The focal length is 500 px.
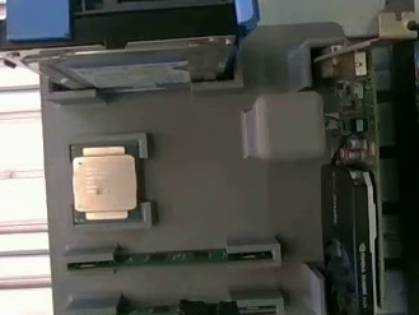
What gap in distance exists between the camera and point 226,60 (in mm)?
257

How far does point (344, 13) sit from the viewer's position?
0.36 meters

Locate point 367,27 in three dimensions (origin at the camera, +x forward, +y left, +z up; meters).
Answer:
(0.361, -0.113, 0.093)

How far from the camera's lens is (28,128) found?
357 mm

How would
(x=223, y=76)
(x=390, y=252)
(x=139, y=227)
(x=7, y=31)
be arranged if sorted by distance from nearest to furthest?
(x=7, y=31), (x=223, y=76), (x=139, y=227), (x=390, y=252)

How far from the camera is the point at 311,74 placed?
0.32m

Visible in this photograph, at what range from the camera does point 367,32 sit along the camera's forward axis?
1.183 ft

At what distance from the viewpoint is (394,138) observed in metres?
0.36

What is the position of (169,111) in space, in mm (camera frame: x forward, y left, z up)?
(351, 29, 32)

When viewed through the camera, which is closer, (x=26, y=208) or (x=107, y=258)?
(x=107, y=258)

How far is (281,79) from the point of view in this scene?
354 mm

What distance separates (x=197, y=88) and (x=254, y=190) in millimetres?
85

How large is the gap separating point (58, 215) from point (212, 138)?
0.400ft

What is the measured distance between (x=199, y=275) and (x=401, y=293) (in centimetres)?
14.4

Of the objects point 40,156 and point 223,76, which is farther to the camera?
point 40,156

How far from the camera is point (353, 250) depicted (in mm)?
286

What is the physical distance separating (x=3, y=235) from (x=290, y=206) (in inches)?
8.16
